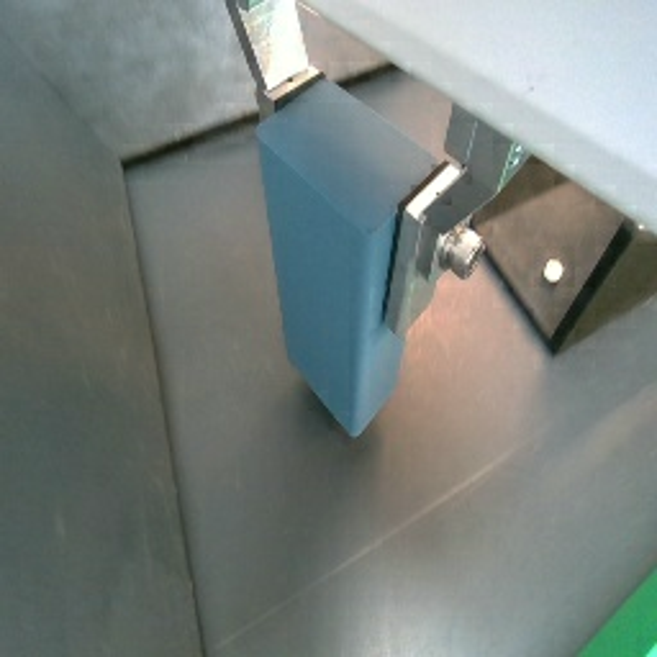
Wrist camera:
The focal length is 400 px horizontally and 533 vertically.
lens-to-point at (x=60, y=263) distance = 20.5 cm.
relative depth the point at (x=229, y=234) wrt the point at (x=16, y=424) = 11.9 cm.
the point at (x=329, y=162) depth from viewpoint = 11.7 cm.
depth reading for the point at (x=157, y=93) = 29.4 cm.
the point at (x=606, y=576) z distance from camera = 17.9 cm.
